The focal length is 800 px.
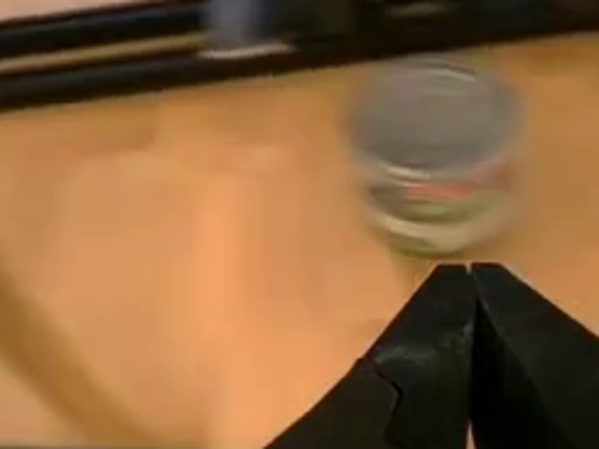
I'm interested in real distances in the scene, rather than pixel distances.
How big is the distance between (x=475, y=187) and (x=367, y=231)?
76 millimetres

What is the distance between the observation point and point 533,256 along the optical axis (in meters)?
0.39

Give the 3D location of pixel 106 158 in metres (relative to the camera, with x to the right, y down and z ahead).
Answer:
(-0.112, -0.040, 0.487)

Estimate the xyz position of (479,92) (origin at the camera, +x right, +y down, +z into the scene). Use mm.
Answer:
(88, -64, 376)

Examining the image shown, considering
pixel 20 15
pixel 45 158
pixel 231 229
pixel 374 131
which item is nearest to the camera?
pixel 374 131

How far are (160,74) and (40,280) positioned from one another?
148 millimetres

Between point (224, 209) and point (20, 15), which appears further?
point (20, 15)

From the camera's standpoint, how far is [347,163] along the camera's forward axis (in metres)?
0.45

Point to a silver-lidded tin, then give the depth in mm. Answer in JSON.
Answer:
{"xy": [435, 153], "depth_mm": 362}

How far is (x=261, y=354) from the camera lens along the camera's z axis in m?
0.39

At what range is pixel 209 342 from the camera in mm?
398

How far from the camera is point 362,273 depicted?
405 millimetres

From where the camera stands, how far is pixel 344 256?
0.41m

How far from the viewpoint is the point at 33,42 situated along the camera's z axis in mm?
543

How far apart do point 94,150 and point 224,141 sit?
80 mm

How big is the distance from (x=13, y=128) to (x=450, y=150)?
0.958 ft

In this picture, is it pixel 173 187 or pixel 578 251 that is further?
pixel 173 187

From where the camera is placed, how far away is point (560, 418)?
0.07 metres
